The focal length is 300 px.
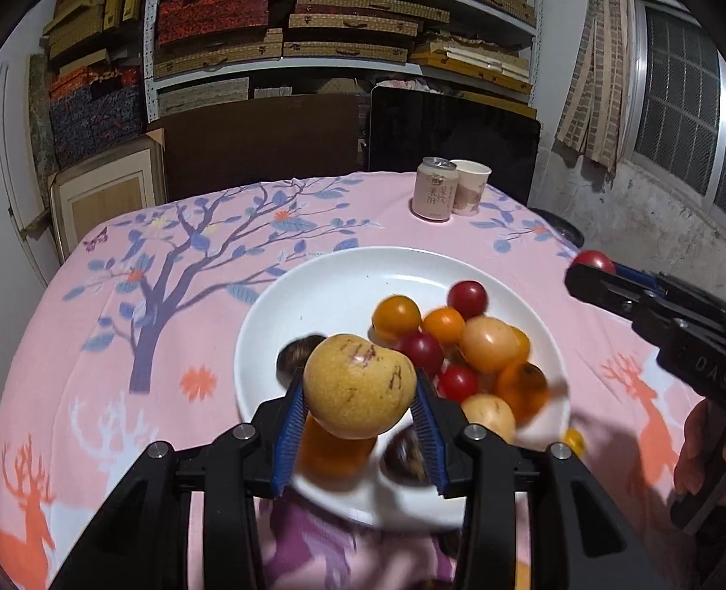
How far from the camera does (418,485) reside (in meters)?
0.142

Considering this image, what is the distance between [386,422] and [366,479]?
9.0 cm

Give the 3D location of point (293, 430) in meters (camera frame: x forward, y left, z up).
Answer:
(0.087, 0.022, -0.044)

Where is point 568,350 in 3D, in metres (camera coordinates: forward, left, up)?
(0.250, -0.216, -0.056)

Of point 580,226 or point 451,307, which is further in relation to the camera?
point 580,226

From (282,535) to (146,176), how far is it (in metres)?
1.272

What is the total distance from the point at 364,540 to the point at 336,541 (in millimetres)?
17

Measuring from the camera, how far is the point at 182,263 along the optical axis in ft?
1.019

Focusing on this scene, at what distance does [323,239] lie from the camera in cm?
37.2

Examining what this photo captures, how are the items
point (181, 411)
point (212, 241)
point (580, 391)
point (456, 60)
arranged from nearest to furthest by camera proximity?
point (181, 411) < point (580, 391) < point (212, 241) < point (456, 60)

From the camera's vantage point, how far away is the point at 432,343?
0.199 m

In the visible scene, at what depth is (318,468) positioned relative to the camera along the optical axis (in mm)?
137

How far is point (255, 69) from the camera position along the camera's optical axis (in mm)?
857

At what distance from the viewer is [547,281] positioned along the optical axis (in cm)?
33.8

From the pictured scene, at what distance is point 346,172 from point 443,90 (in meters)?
0.682

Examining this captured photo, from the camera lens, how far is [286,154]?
110.0cm

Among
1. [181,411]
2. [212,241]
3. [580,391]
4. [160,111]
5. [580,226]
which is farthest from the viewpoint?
[580,226]

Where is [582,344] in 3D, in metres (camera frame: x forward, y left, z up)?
(0.254, -0.241, -0.052)

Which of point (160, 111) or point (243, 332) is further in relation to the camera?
point (160, 111)

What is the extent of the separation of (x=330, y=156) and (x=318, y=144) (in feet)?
0.246

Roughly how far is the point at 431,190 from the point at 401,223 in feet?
0.225

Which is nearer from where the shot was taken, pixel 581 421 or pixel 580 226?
pixel 581 421

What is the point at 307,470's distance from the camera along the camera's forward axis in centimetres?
13.8
